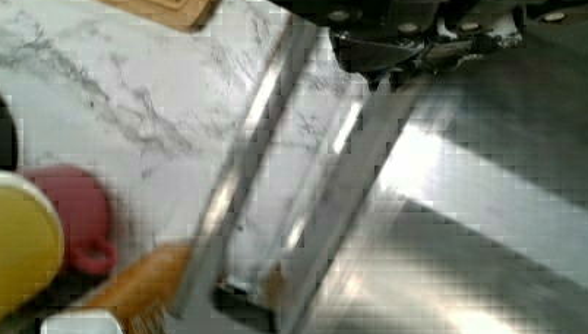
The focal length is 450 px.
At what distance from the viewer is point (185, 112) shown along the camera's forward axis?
16.57 inches

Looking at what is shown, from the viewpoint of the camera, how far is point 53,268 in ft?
1.21

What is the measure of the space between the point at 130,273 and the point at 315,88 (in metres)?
0.21

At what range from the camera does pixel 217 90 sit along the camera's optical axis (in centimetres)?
41.4

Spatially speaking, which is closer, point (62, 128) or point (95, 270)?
point (95, 270)

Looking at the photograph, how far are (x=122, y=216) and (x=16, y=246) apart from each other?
118 millimetres

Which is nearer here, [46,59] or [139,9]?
[139,9]

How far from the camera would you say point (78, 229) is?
1.283 feet

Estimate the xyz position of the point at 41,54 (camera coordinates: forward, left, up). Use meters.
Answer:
(0.431, 0.238, 0.106)

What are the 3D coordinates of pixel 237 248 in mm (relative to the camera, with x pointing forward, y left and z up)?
(437, 54, -78)

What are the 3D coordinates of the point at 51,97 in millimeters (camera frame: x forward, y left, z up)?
(438, 231, 66)

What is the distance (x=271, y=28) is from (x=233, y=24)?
0.112ft

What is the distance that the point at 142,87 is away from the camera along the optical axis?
1.385ft

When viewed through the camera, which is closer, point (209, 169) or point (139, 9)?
point (139, 9)

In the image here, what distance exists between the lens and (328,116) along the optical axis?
1.320 feet

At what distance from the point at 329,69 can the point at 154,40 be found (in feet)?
0.53

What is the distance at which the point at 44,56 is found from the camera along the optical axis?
431 millimetres

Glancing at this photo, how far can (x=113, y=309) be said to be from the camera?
30.0cm

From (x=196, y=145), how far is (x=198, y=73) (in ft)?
0.22

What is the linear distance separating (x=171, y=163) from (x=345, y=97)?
0.575ft

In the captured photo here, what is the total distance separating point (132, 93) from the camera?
42.5 centimetres
